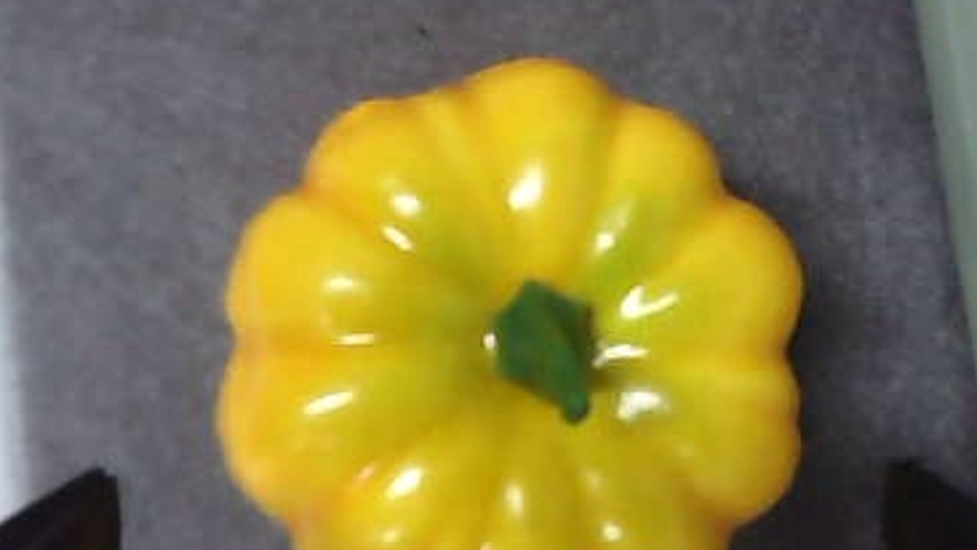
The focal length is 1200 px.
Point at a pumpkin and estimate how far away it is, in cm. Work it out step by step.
Position in the image: (513, 356)
Edge pixels: (237, 355), (787, 365)
Size in the image = sqrt((787 - 237)^2 + (365 - 355)^2) = 550 px
Actual size: about 7.1 cm
Depth = focal length * actual size / size in the image = 1200 * 7.1 / 550 = 15.5 cm
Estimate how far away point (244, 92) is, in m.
0.201
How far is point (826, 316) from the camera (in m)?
0.201
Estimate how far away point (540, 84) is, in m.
0.157
